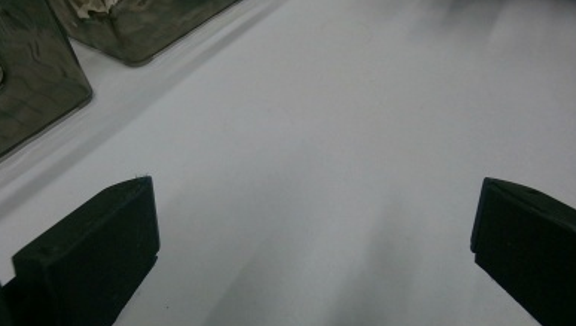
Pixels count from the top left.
### How far is pixel column 520, row 292 from me, looking through this camera? Answer in cm.
6.9 cm

### Looking at this photo, what's the depth of pixel column 8, row 207? Answer in cm.
14.3 cm

### Quick one: depth of pixel column 299, row 26? Answer in cm.
25.4 cm

### Tell me how far into the scene pixel column 40, row 91 sits, measured from the camera. Answer in cm.
16.1 cm

### How far back from the lens is pixel column 55, row 96? Answer in cm.
16.9 cm

### Say the depth of pixel column 288, row 228. Answer in cm.
14.5 cm

### How far into the scene is pixel column 191, row 247, counting from the camera? Answer in cm.
13.7 cm

